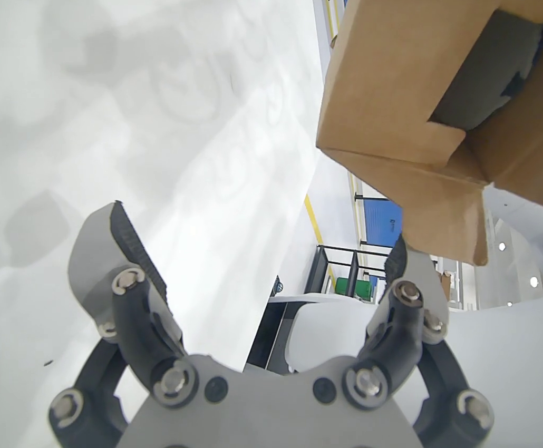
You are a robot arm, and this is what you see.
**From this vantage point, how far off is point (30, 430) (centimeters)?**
12.9 cm

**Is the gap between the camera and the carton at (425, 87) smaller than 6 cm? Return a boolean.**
False

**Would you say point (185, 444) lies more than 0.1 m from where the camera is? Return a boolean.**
False

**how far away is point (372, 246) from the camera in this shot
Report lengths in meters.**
4.050 m

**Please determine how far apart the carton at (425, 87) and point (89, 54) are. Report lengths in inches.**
7.0 in

